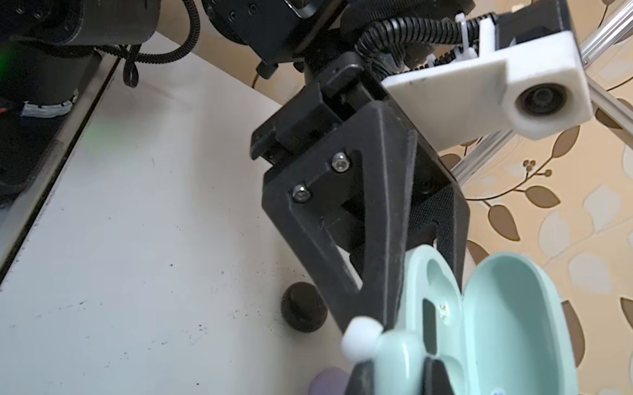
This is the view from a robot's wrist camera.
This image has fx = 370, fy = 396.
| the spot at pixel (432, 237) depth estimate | 17 centimeters |
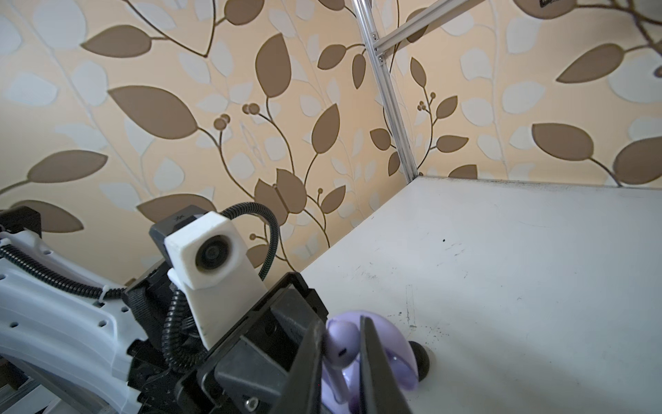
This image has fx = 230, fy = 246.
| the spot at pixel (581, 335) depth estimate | 28 centimeters |
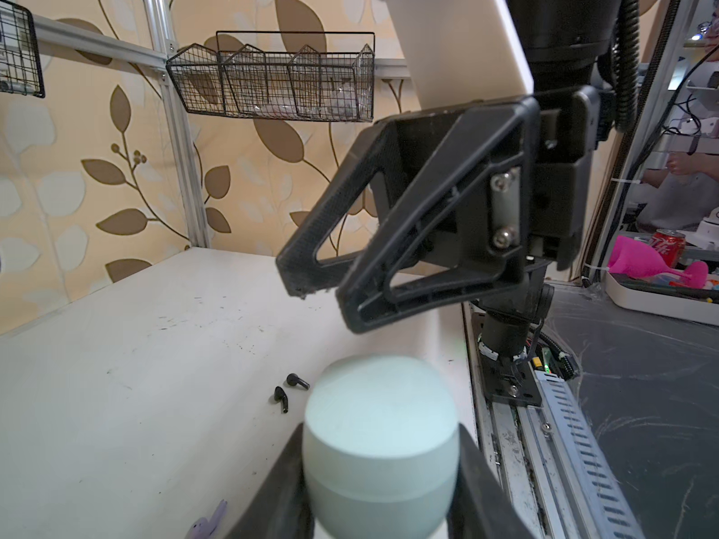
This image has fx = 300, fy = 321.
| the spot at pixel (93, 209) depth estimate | 64 centimeters |
